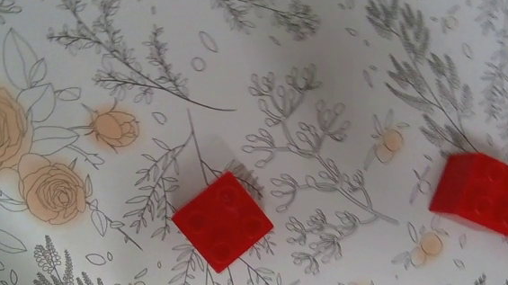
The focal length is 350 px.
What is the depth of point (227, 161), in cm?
16.5
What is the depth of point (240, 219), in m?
0.147
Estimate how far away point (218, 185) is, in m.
0.146
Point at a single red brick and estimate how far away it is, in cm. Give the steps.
Pixel: (222, 220)
Edge pixels: (193, 246), (252, 198)
Apparent size = sqrt((252 - 193)**2 + (246 - 198)**2) = 76 px
Physical size ~ 3.2 cm
Distance from the camera = focal length * physical size / apparent size = 350 * 3.2 / 76 = 14.7 cm
